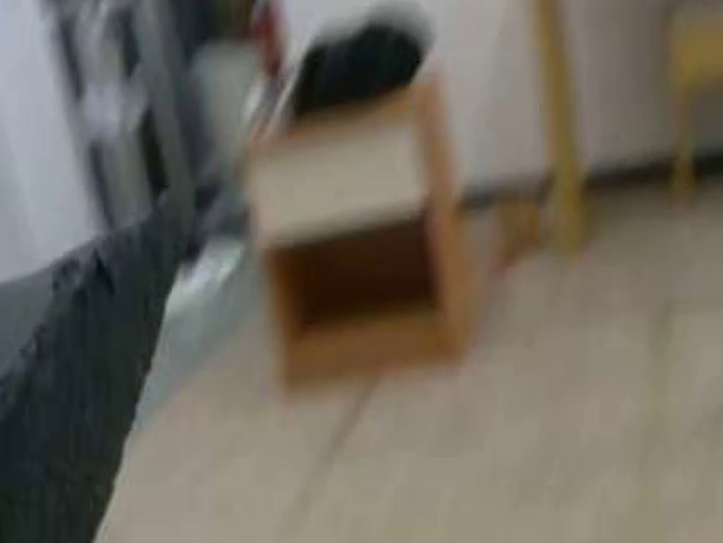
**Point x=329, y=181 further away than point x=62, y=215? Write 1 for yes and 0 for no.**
0

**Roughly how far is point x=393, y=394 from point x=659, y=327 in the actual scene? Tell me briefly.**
Somewhere around 0.57 meters.

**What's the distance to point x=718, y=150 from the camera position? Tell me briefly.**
Roughly 2.29 meters from the viewpoint.

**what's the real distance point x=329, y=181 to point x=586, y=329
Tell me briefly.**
0.60 meters or so.

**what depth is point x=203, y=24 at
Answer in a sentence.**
Its depth is about 3.16 meters.

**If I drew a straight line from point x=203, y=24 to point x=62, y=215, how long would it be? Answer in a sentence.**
It's about 1.02 meters.

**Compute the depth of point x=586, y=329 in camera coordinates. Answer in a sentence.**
It's roughly 1.75 meters from the lens.

